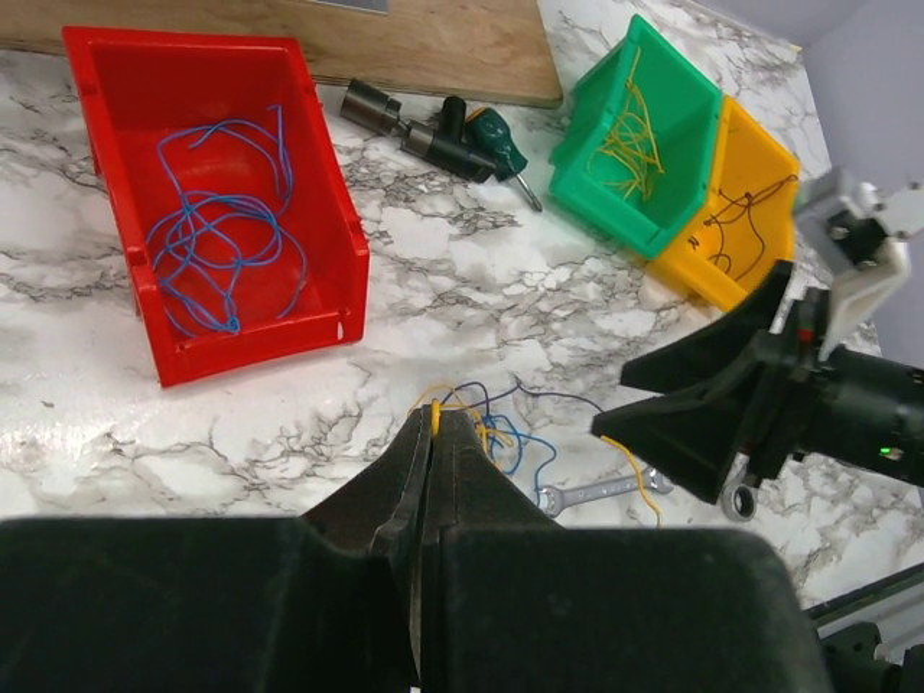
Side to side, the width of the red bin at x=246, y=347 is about 12.2 cm.
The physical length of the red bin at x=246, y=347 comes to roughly 18.1 cm.
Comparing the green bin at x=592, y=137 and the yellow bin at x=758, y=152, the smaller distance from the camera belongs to the green bin.
